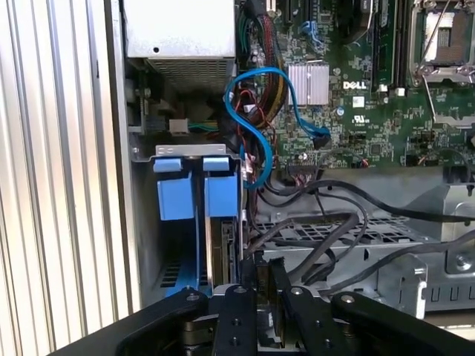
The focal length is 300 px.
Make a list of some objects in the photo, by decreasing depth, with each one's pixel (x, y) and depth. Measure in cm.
corrugated metal panel: [63, 279]; 34.3 cm
black cable: [329, 219]; 33.6 cm
green motherboard: [363, 114]; 33.0 cm
black cable: [286, 191]; 32.8 cm
black cable: [351, 219]; 32.6 cm
metal CPU socket: [441, 36]; 32.3 cm
silver heat sink: [310, 81]; 31.3 cm
black cable: [329, 267]; 26.4 cm
black cable: [318, 274]; 26.3 cm
multicolored wire bundle: [274, 96]; 25.8 cm
black cable: [424, 248]; 23.2 cm

